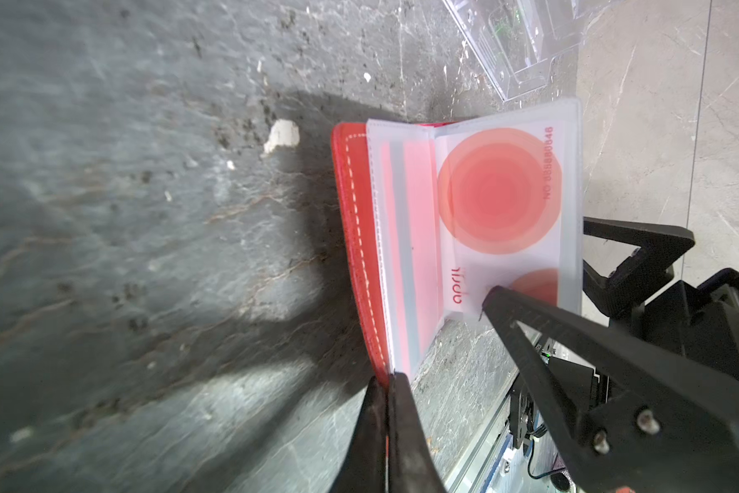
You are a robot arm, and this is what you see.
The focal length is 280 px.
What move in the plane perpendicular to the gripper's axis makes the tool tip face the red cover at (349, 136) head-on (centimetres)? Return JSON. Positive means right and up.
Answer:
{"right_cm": -1.0, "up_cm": 7.6}
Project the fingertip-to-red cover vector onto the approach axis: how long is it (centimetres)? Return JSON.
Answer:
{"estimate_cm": 1.8}
